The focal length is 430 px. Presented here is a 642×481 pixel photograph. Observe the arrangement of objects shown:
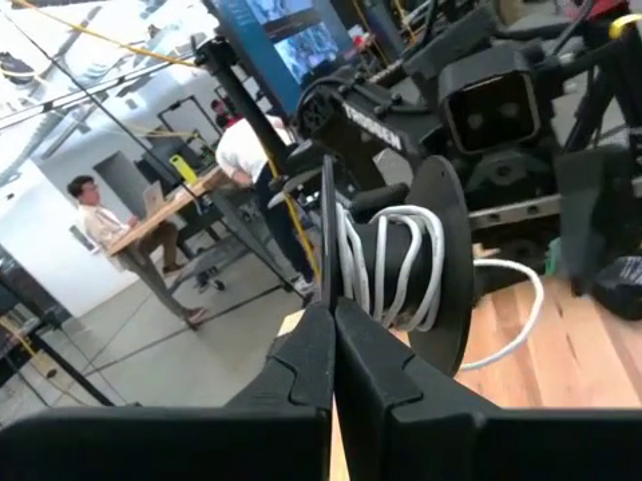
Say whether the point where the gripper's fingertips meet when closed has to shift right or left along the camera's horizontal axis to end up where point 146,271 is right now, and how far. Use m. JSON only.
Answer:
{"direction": "left", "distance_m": 1.434}

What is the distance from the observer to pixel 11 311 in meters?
2.32

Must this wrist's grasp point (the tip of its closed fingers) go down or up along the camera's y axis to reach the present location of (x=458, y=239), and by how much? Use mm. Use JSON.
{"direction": "up", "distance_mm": 20}

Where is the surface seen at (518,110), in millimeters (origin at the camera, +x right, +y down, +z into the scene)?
(124, -82, 280)

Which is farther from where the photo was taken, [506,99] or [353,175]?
[353,175]

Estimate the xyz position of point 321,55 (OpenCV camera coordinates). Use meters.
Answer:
(0.000, -0.518, 1.214)

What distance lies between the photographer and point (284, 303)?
9.975 feet

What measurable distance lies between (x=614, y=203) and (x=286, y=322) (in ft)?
2.84

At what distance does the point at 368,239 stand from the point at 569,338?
50.3 centimetres

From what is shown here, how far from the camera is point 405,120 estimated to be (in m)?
0.49

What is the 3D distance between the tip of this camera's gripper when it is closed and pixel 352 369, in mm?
29

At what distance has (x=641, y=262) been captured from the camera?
55.7 cm

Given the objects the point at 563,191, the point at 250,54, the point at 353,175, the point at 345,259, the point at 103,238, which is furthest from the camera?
the point at 103,238

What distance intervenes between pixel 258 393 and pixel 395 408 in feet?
0.06

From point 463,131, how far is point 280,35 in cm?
89.9

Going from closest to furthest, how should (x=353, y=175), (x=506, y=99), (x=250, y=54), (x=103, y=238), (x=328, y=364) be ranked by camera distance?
(x=328, y=364) < (x=506, y=99) < (x=353, y=175) < (x=250, y=54) < (x=103, y=238)

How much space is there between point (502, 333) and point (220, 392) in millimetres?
2277

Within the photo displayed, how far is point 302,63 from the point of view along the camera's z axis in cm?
111.0

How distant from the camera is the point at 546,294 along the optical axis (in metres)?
0.63

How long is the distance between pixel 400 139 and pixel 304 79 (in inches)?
27.28

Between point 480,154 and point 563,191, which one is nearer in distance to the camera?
point 563,191

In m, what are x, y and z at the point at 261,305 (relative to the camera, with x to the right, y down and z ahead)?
(-0.457, 0.494, 3.280)

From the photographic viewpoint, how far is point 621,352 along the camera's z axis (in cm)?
49.6

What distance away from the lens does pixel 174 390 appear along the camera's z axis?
9.629ft

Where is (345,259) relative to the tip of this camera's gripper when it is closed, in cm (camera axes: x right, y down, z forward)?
(0.4, -1.4, 2.8)

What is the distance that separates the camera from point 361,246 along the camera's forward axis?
0.15m

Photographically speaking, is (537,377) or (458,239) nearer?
(458,239)
